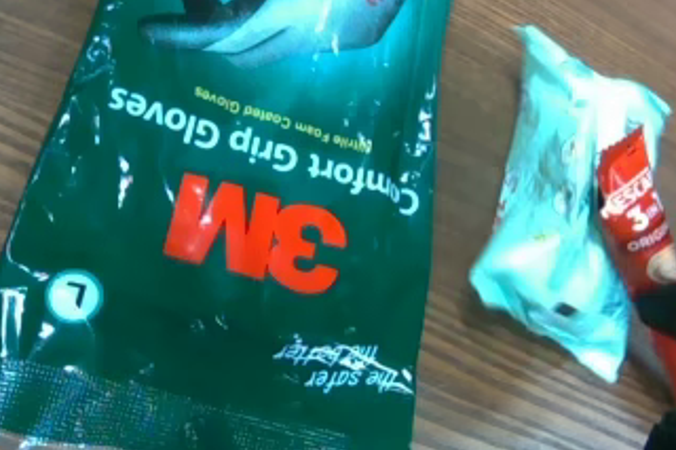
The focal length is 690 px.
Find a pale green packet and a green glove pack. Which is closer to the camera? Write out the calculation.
Pale green packet: at (546, 279), depth: about 24.7 cm
Green glove pack: at (197, 345), depth: about 21.0 cm
Compare the depths: 21.0 < 24.7
Closer to the camera: green glove pack
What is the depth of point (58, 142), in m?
0.21
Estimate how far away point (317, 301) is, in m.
0.23
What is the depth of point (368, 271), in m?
0.23
